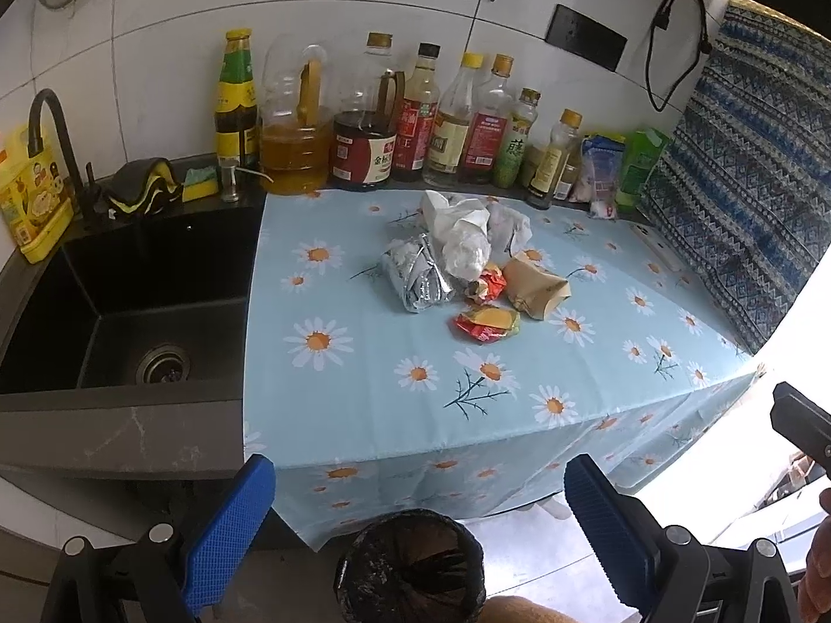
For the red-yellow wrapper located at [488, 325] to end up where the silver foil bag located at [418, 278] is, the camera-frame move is 7 centimetres left, 5 centimetres up and 1 centimetre back.
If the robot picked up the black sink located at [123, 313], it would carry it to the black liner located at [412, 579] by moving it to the right in the frame.
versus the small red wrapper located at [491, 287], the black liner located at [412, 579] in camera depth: farther
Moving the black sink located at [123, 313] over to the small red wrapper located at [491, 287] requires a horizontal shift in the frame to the right.
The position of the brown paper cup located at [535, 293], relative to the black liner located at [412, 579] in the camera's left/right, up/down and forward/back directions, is 15 centimetres right, 52 centimetres up and 23 centimetres back.
